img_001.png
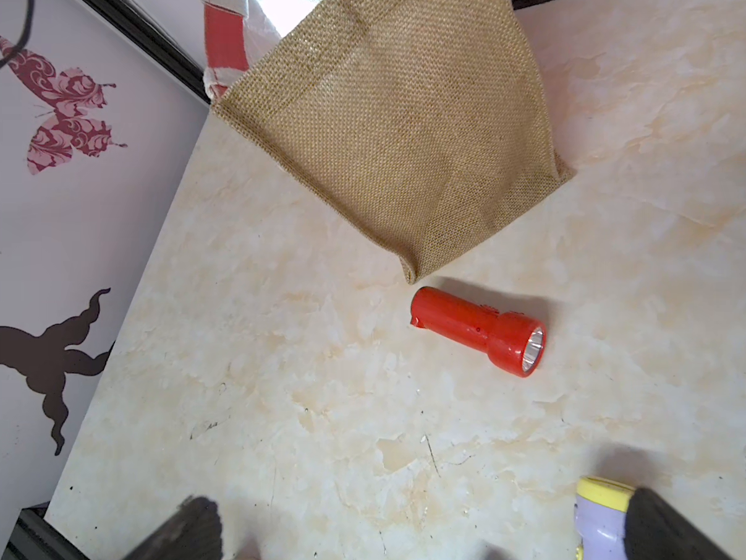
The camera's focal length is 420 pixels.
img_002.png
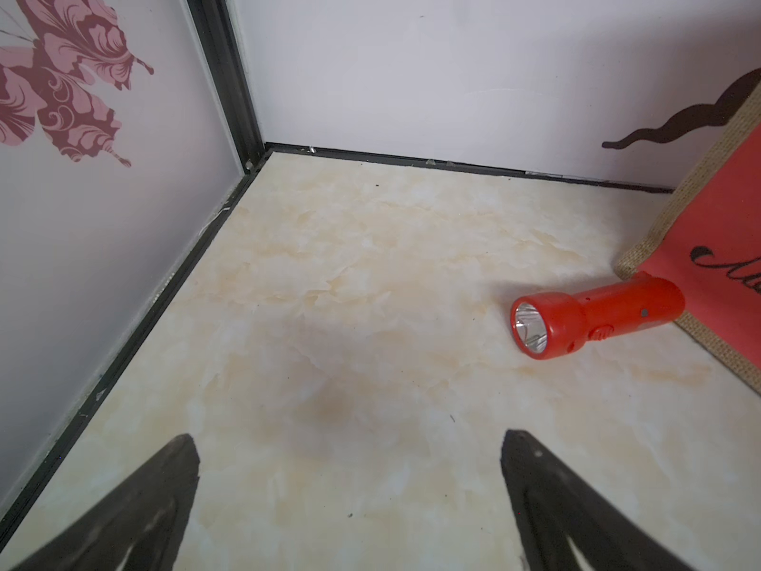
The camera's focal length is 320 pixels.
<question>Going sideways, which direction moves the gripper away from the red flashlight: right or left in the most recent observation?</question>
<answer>Left</answer>
